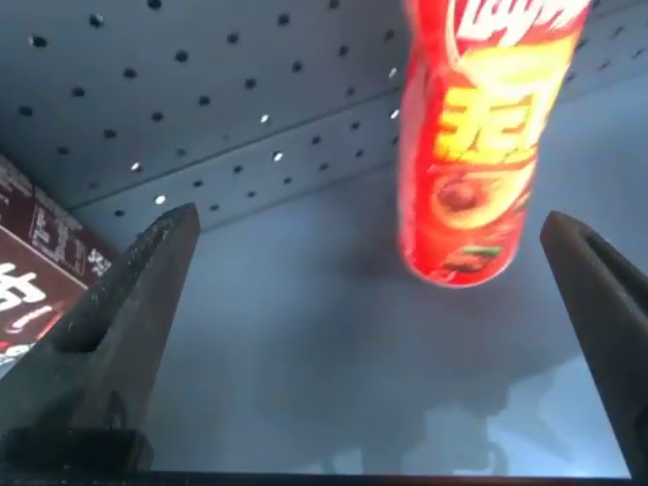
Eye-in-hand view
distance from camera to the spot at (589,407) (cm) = 20.2
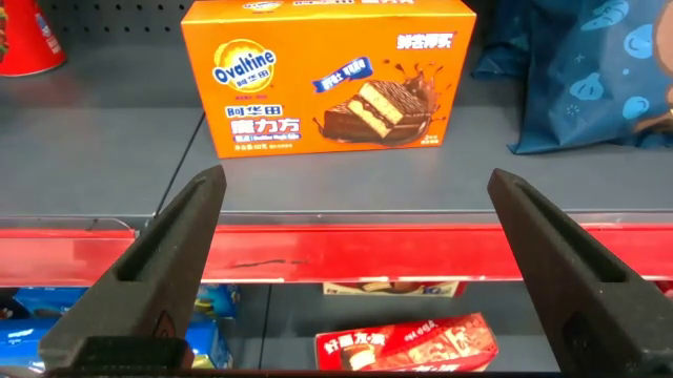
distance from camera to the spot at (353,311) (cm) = 62.5
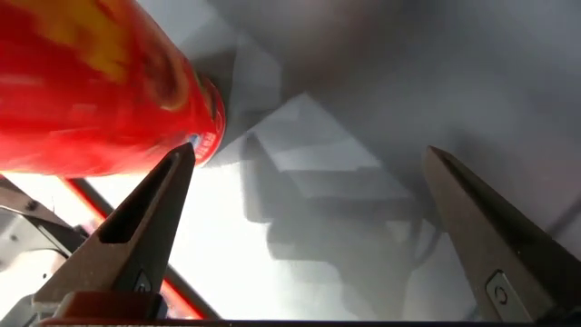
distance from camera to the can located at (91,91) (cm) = 7.5
